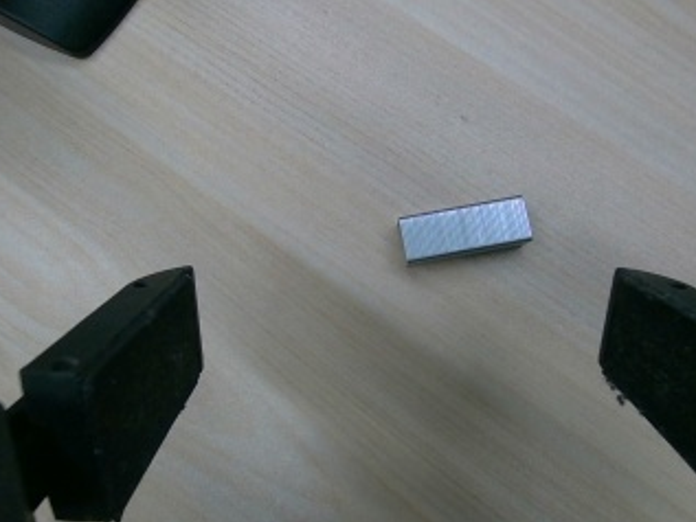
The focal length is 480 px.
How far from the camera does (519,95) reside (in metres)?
0.140

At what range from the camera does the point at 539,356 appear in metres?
0.130

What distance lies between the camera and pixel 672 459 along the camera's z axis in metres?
0.124

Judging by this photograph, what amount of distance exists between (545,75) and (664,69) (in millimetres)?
34

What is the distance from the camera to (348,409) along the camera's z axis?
13.3 cm

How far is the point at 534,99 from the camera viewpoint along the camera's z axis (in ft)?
0.457

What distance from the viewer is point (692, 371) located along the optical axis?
72 mm

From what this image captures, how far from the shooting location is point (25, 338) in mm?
144

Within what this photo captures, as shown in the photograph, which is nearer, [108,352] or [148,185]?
[108,352]

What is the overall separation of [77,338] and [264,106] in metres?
0.101

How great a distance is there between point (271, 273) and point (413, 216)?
44 millimetres

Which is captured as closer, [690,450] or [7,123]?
[690,450]

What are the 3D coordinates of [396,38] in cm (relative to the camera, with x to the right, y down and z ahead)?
(1.5, -6.8, 14.6)

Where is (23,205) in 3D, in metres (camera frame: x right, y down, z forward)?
(-0.101, -0.017, 0.150)

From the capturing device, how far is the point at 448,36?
14.4 centimetres

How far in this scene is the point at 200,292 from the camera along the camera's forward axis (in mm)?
141

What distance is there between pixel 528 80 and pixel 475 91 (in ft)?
0.052

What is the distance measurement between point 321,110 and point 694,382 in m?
0.115

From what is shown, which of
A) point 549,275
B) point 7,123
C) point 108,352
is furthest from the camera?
point 7,123

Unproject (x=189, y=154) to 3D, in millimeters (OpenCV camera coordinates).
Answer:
(-48, -32, 146)

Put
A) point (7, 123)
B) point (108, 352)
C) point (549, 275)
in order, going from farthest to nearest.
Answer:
1. point (7, 123)
2. point (549, 275)
3. point (108, 352)

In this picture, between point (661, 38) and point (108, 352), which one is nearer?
point (108, 352)
